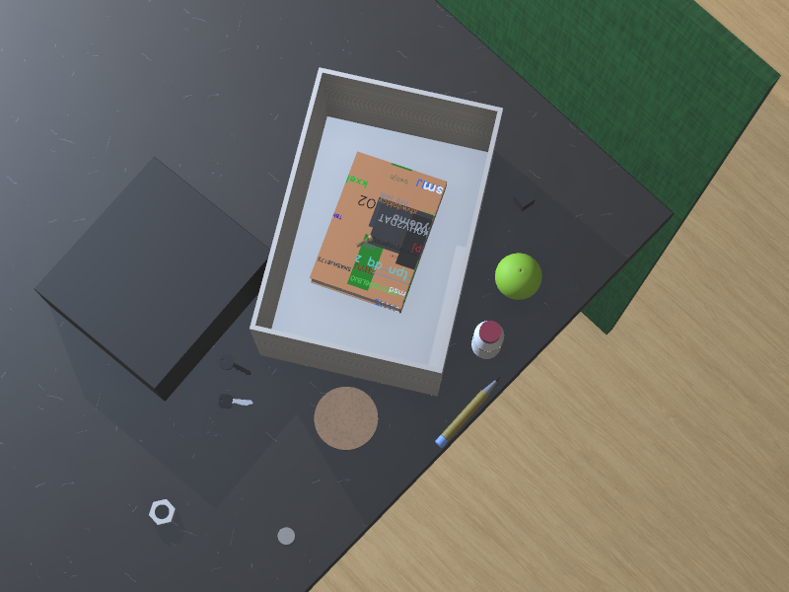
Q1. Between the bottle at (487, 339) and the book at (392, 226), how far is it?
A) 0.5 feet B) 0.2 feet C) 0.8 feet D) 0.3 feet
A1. C

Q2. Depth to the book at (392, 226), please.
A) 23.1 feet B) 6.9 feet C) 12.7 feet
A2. B

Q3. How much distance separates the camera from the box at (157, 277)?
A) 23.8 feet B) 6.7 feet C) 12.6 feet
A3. B

